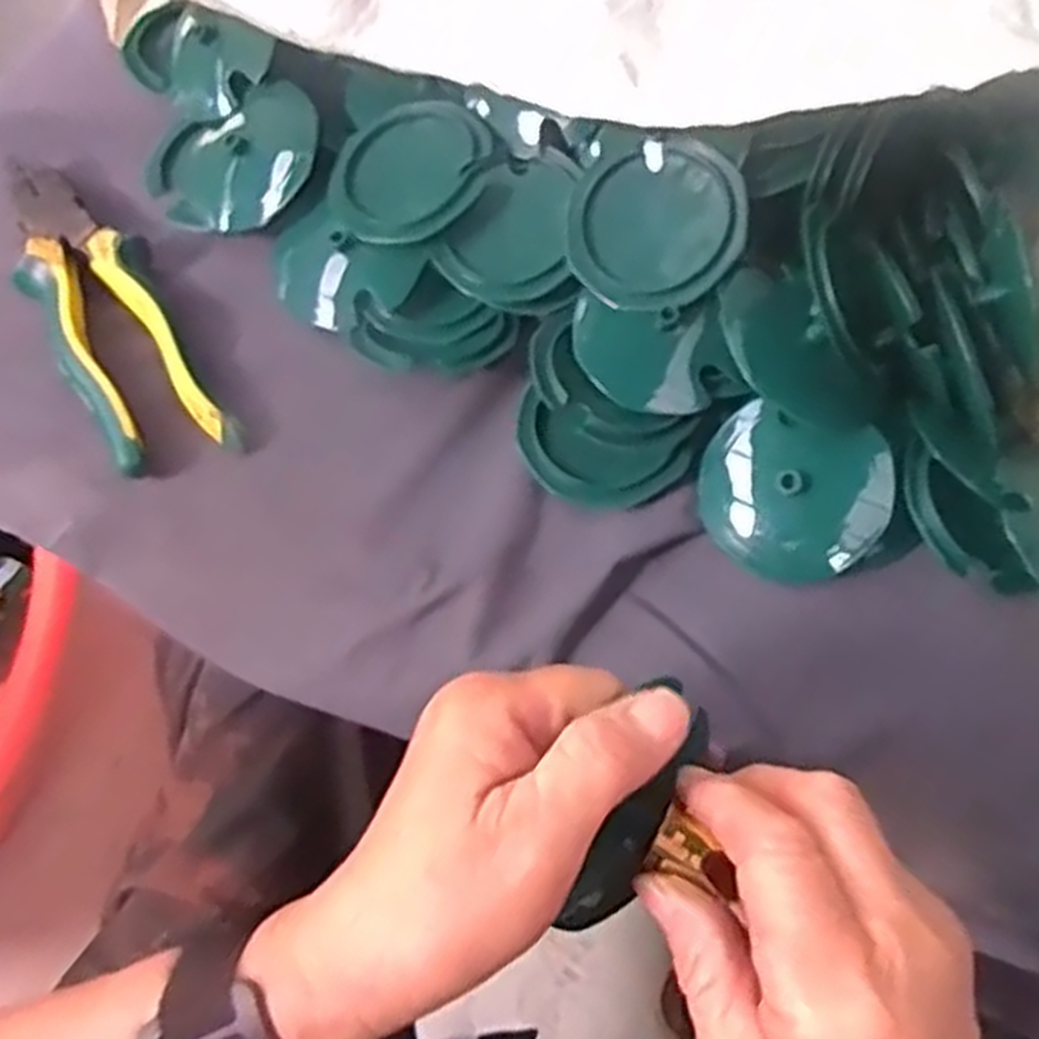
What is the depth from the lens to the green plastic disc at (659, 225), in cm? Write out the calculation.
Edge pixels: (567, 226), (748, 226)
Physical size parallel to the image plane: about 7.7 cm
Size in pixels = 748 - 567 = 181 px
Focal length: about 1050 px
Distance from the camera = focal length * physical size / size in pixels = 1050 * 7.7 / 181 = 44.7 cm
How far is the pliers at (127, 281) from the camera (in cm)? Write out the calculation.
Edge pixels: (14, 164), (240, 449)
Physical size parallel to the image plane: about 16.7 cm
Size in pixels = sqrt((240 - 14)^2 + (449 - 164)^2) = 364 px
Distance from the camera = focal length * physical size / size in pixels = 1050 * 16.7 / 364 = 48.2 cm
